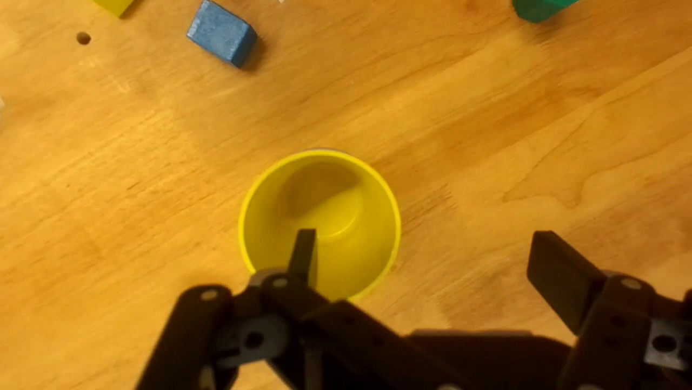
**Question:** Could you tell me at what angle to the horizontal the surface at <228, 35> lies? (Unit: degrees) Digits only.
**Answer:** 0

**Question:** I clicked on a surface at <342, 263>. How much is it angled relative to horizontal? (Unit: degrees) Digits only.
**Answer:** 85

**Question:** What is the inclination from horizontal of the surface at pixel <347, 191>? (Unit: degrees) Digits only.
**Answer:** 3

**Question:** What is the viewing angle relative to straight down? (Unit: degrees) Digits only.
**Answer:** 8

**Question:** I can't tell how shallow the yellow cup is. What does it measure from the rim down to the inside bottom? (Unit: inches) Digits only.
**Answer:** 4

